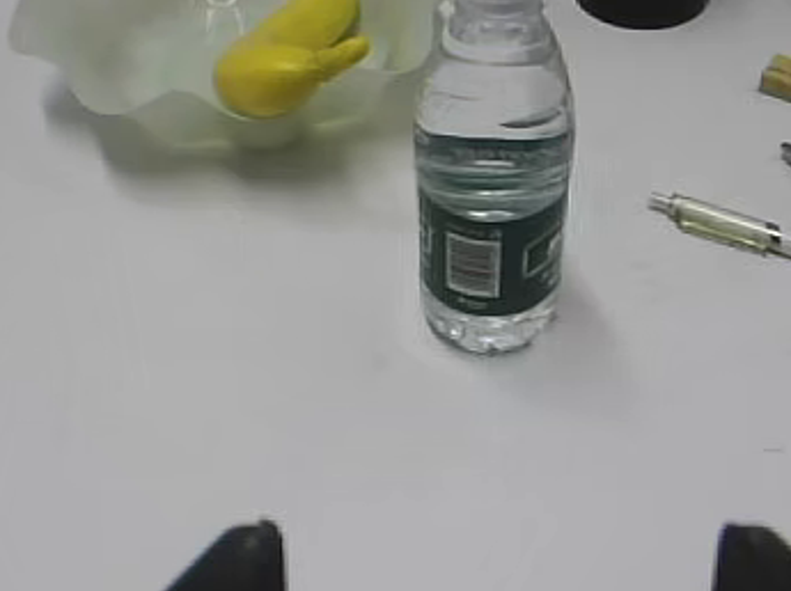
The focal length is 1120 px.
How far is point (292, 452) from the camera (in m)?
0.432
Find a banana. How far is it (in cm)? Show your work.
Location: (264, 79)
Opposite edges: (290, 44), (293, 108)
Apparent span = √((293 − 290)² + (108 − 44)²) = 64 px
True span ≈ 2.7 cm
Distance from the camera = focal length × true span ÷ apparent span = 1120 × 2.7 ÷ 64 = 47.2 cm
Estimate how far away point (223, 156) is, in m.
0.550
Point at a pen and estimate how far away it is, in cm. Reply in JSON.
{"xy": [702, 218], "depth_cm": 51.3}
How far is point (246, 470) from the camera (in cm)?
42.6
